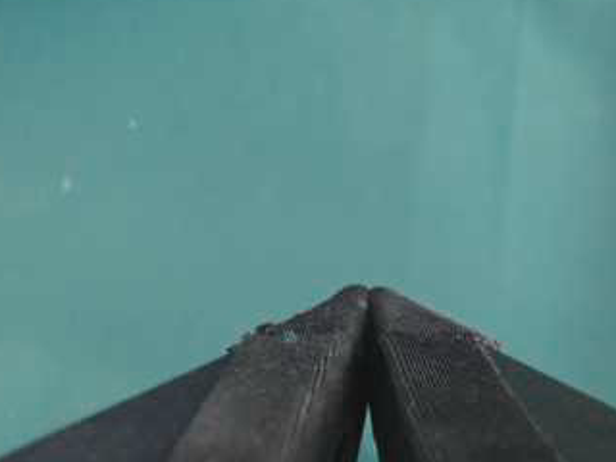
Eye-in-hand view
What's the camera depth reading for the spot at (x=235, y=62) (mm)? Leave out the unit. 418
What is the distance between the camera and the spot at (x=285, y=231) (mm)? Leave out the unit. 424
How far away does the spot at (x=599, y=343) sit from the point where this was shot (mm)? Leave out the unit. 435
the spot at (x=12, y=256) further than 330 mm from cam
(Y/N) Y
